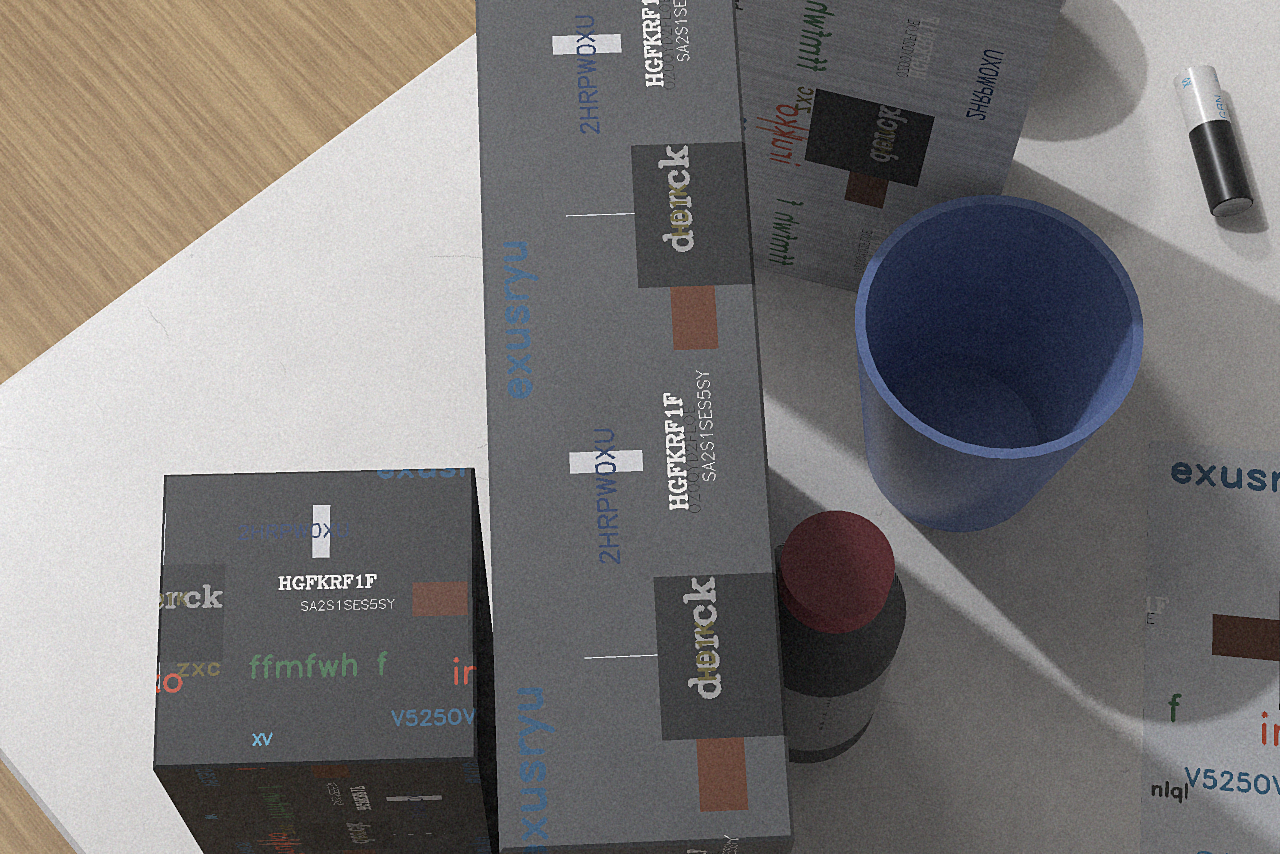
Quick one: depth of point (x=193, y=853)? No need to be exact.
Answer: approx. 78 centimetres
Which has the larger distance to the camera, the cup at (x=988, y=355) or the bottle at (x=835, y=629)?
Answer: the cup
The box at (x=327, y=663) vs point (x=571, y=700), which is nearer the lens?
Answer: point (x=571, y=700)
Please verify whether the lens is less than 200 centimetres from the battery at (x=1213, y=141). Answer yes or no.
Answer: yes
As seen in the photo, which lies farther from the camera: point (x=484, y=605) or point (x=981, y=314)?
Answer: point (x=981, y=314)
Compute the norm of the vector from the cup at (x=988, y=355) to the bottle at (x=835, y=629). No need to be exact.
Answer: approx. 17 centimetres
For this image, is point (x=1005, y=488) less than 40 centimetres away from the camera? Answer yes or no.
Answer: no
